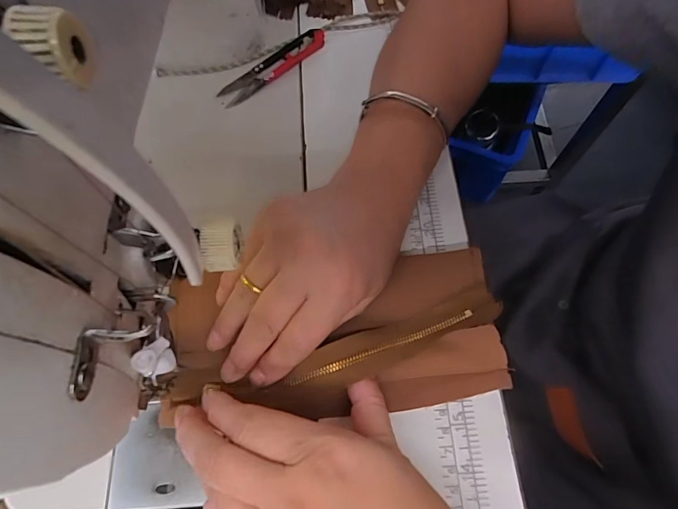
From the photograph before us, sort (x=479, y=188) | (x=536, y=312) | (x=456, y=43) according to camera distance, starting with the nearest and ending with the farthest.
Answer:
1. (x=456, y=43)
2. (x=536, y=312)
3. (x=479, y=188)

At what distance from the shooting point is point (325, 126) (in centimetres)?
33.7

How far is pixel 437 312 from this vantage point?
10.61 inches

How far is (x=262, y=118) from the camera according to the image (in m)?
0.335

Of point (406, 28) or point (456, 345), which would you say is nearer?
point (456, 345)

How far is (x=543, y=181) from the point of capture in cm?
100.2

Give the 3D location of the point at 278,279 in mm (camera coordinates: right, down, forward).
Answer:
(-32, 13, 224)

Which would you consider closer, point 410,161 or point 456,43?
point 410,161

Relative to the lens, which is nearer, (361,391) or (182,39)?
(361,391)

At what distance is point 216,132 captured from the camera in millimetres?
325

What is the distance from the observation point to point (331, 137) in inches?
13.13

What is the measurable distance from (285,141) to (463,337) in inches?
7.77

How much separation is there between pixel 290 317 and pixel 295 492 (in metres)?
0.083

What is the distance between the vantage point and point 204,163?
1.013 ft

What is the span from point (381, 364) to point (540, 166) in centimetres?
91.3

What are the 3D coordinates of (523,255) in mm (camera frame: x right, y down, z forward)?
(204, 1, 459)

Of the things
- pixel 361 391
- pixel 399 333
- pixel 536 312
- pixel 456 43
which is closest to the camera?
pixel 361 391

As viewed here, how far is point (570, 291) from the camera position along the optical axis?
401mm

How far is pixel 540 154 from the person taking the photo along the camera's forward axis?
98.9cm

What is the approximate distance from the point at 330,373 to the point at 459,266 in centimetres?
11.1

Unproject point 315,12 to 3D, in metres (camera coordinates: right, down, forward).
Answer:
(-0.022, -0.221, 0.381)

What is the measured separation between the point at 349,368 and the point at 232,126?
0.210 meters

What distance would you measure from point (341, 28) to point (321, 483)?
1.166 ft
